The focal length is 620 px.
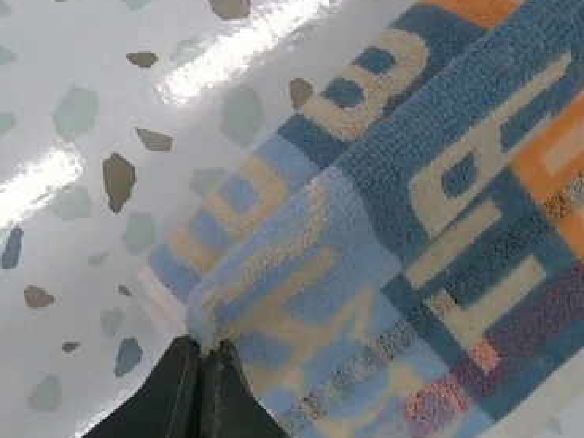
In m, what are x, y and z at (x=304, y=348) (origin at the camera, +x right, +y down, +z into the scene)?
(0.003, 0.036, 0.172)

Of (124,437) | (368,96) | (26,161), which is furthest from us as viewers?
(26,161)

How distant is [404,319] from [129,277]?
10.1 centimetres

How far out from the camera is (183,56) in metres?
0.217

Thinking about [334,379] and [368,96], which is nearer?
[368,96]

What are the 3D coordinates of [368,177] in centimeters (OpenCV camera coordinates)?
(1.7, -0.9, 14.3)

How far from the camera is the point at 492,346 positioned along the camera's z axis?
0.233 meters

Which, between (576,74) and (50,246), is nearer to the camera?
(576,74)

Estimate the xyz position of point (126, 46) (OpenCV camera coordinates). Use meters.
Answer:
(-0.058, -0.060, 0.215)

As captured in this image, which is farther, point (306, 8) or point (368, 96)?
point (306, 8)

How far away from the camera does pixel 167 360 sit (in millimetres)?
123

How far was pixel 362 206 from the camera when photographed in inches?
5.74

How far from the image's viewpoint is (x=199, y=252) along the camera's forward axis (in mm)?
191

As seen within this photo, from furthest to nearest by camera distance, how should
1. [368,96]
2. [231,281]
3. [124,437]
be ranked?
[368,96] → [231,281] → [124,437]

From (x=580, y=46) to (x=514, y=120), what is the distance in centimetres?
2.1

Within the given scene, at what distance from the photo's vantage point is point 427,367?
23.0 cm

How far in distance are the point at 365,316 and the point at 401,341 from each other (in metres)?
0.017

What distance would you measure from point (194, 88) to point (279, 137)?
0.046m

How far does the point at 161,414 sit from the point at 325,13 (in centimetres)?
16.7

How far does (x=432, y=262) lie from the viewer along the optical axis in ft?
0.737

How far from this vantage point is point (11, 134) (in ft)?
0.698

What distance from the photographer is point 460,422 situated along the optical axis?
0.776 ft

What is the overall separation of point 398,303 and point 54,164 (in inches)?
5.21
